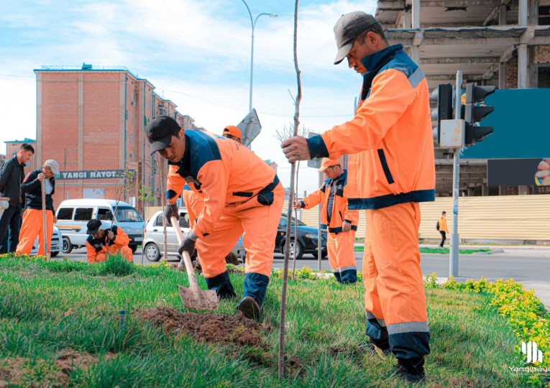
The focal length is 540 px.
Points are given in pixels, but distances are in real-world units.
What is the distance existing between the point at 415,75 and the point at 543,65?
99.8 ft

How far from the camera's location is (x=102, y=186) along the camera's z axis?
60219 mm

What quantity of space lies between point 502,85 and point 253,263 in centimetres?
2913

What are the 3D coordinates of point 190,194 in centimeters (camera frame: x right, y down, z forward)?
(-116, 0, 746)

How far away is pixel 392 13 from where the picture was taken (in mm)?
32250

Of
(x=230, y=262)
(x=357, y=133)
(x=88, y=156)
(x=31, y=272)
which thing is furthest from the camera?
(x=88, y=156)

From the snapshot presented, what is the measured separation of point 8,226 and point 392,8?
84.9ft

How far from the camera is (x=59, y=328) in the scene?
9.50 ft

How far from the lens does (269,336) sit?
3596mm

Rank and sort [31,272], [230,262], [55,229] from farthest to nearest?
[55,229] > [230,262] > [31,272]

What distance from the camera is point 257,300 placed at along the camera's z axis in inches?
173

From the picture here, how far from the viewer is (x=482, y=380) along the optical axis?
3.22 metres

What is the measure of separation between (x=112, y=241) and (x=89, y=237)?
18.8 inches

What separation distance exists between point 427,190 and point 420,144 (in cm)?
29

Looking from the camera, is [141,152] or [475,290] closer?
[475,290]

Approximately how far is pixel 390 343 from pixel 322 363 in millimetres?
584

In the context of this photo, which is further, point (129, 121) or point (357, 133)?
point (129, 121)

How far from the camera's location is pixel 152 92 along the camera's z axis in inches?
2714

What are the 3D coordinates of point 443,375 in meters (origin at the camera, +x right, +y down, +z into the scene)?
(1.03, 1.11, 3.31)

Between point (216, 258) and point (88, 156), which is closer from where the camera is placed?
point (216, 258)

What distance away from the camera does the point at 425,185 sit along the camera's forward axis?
11.0 ft

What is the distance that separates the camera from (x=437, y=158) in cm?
3045

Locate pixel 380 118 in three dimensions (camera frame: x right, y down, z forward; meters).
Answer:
(0.59, -0.43, 3.05)
